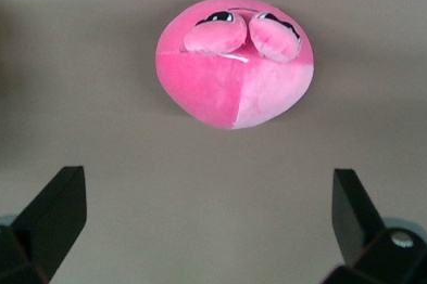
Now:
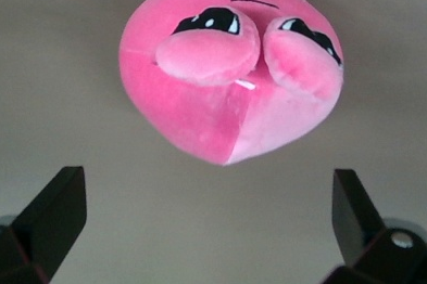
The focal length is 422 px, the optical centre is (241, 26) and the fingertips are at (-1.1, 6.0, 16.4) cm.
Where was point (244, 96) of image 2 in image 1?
[241, 67]
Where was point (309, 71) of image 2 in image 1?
[277, 38]
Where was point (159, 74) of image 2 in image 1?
[185, 62]
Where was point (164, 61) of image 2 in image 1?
[189, 42]
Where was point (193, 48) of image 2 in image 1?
[206, 30]
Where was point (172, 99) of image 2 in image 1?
[195, 78]
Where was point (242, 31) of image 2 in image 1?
[235, 20]
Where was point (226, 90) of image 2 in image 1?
[230, 66]
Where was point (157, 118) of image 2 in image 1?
[185, 98]
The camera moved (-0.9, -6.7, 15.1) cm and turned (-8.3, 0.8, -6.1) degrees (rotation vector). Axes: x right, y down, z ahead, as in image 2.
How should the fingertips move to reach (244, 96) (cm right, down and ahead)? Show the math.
In image 1: (241, 67)
Lens distortion: small
With the camera's turn undone = (241, 67) rotated by (8.3, -0.8, 6.1) degrees = (234, 5)
Disparity in y = 5 - 96 = -91 px
Pixels from centre = 5 - 26 = -21 px
Depth = (focal length * move down - pixels from centre * move ahead) / disparity = (422 * (-6.7) - (-21) * 15.1) / (-91) = (-2827.4 - (-317.1)) / (-91) = -2510.3 / (-91) = 27.6 cm
Right of the camera = (x - centre x) * depth / focal length = (244 - 241) * 27.6 / 422 = 0.2 cm
Down from the camera = (y - centre y) * depth / focal length = (96 - 26) * 27.6 / 422 = 4.6 cm
Offset = (right, down, depth) - fingertips = (0.2, 4.6, 27.6) - (-1.1, 6.0, 16.4) = (1.3, -1.4, 11.2) cm
Would closing now pinch that exact spot? no
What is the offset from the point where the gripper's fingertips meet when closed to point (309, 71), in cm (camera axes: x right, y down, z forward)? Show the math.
In image 1: (277, 38)
Lens distortion: small
With the camera's turn undone = (277, 38) rotated by (8.3, -0.8, 6.1) degrees = (273, -20)
Disparity in y = -20 - 71 = -91 px
Pixels from centre = -20 - 26 = -46 px
Depth = (focal length * move down - pixels from centre * move ahead) / disparity = (422 * (-6.7) - (-46) * 15.1) / (-91) = (-2827.4 - (-694.6)) / (-91) = -2132.8 / (-91) = 23.4 cm
Right of the camera = (x - centre x) * depth / focal length = (309 - 241) * 23.4 / 422 = 3.8 cm
Down from the camera = (y - centre y) * depth / focal length = (71 - 26) * 23.4 / 422 = 2.5 cm
Offset = (right, down, depth) - fingertips = (3.8, 2.5, 23.4) - (-1.1, 6.0, 16.4) = (4.9, -3.5, 7.0) cm
Would closing now pinch that exact spot? no
